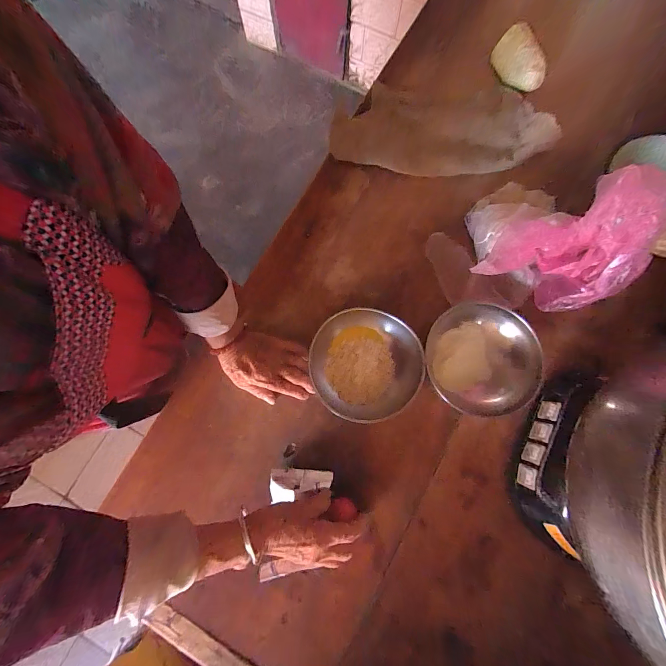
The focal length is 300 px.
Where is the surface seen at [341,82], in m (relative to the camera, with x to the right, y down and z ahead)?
(0.039, -1.182, 1.397)

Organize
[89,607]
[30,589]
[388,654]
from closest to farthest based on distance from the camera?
[30,589], [89,607], [388,654]

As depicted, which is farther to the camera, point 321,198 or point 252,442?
point 321,198

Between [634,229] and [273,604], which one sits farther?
[273,604]

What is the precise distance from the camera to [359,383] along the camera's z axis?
0.421 meters

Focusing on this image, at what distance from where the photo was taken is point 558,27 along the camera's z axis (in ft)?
2.232

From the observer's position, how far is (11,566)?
20.3cm

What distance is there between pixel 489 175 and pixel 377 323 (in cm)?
35.4

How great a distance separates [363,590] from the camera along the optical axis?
0.395 metres

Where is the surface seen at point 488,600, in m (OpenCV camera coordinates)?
(0.206, 0.353, 0.391)

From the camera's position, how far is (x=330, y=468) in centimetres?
42.5

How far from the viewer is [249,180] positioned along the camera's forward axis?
1.377 meters

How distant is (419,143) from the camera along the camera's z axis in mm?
554

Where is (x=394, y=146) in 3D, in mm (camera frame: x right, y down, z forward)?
(117, -353, 561)

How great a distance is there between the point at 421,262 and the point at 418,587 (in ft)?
1.554

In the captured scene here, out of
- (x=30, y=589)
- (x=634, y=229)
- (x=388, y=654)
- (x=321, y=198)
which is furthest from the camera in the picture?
(x=321, y=198)

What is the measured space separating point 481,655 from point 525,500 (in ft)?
0.670

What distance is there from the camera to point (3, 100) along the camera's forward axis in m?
0.129

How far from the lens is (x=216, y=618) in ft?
1.271

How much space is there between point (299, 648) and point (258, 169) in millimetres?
1575

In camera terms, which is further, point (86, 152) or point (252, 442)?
point (252, 442)

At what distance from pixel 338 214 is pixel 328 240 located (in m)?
0.054

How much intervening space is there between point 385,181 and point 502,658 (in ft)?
2.377
